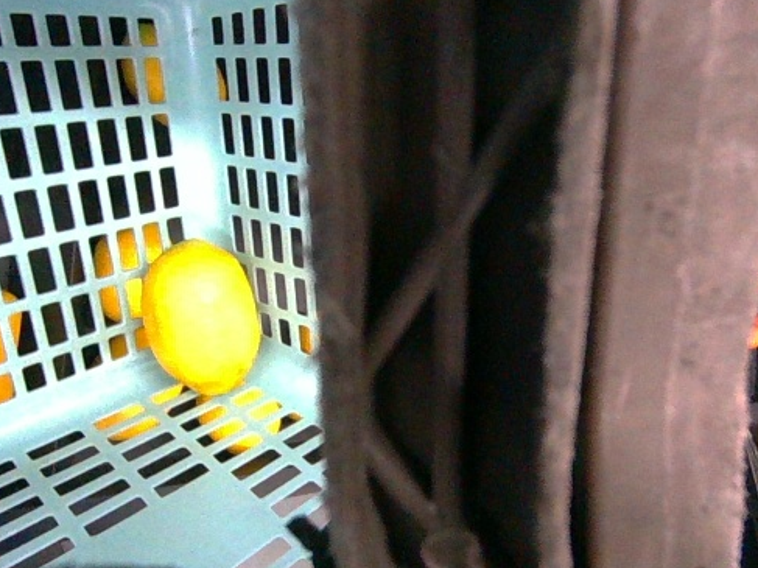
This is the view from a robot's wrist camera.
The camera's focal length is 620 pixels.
Prompt: If an object at the centre and the yellow fruit at column 198, row 304 were listed from right to left, would the yellow fruit at column 198, row 304 be listed after or before the centre object? Return JSON.
Response: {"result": "after"}

Prompt: If the yellow fruit at column 198, row 304 were pushed directly away from the centre of the photo, which way would it move in the image, left or right? Return JSON.
Response: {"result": "left"}

